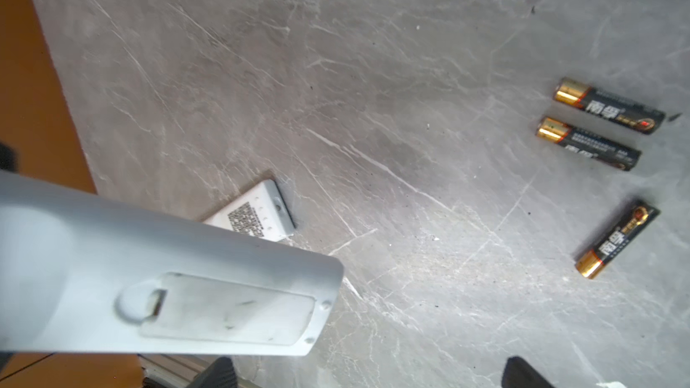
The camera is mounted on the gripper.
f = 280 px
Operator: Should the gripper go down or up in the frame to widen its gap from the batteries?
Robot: down
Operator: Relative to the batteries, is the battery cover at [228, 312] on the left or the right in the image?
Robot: left
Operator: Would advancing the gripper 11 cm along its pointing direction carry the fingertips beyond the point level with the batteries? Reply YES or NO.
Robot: YES.
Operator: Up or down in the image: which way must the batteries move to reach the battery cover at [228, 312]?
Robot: down
